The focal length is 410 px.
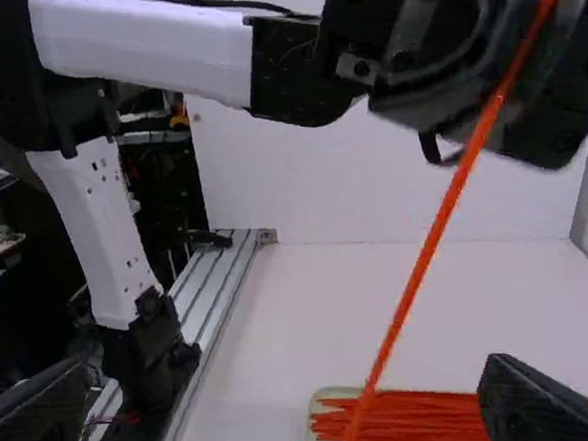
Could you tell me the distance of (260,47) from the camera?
0.771 ft

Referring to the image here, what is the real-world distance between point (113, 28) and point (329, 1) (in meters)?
0.186

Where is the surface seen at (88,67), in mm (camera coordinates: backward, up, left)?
(-291, 109, 147)

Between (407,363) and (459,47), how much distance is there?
552 millimetres

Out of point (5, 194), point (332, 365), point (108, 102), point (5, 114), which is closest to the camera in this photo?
point (5, 114)

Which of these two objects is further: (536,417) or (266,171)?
(266,171)

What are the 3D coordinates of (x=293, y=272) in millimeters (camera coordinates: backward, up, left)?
(-831, -105, 1)

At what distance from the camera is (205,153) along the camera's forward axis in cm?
87.7

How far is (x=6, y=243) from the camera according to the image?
146.5cm

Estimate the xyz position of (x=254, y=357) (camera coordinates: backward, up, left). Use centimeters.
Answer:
(-62.8, -21.1, 6.1)

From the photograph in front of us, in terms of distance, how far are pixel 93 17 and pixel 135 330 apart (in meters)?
0.300

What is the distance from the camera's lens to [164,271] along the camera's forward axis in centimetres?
182.0

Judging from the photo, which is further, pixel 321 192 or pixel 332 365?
pixel 321 192

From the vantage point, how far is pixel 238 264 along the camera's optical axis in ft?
2.685

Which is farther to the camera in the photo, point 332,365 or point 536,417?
point 332,365

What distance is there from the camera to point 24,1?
11.04 inches

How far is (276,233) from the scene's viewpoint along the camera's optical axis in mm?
937

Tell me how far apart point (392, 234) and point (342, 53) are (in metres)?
0.775

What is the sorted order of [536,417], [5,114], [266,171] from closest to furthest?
[536,417] < [5,114] < [266,171]

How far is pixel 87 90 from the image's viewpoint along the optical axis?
0.347 metres

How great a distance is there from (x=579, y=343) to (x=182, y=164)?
5.252ft

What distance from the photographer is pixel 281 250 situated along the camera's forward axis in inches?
36.19

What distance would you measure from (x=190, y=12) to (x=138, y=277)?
0.280 meters
